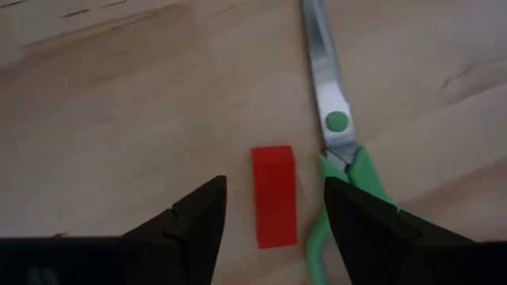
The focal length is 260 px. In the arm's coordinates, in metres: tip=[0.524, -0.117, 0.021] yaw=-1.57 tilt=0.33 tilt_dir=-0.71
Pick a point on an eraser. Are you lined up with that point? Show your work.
Eraser: at (275, 195)
Going straight down, the gripper lands at: (268, 180)
Offset right in the picture ≈ 0.003 m
Offset up in the picture ≈ -0.008 m
Picture right, in the arm's axes = (cos(yaw), sin(yaw)) = (cos(-1.57), sin(-1.57)) = (0.001, -1.000)
Picture up, in the arm's axes = (-sin(yaw), cos(yaw)) = (1.000, 0.001)
Move = offset right · picture right + offset up · picture up = 0.003 · (0.001, -1.000) + (-0.008) · (1.000, 0.001) = (-0.008, -0.003) m
Target = tip + move = (0.524, -0.117) + (-0.008, -0.003) = (0.516, -0.120) m
Length of the move = √((-0.008)² + (-0.003)²) = 0.009 m
Lined up (within 0.02 m)? 0.009 < 0.02, so yes
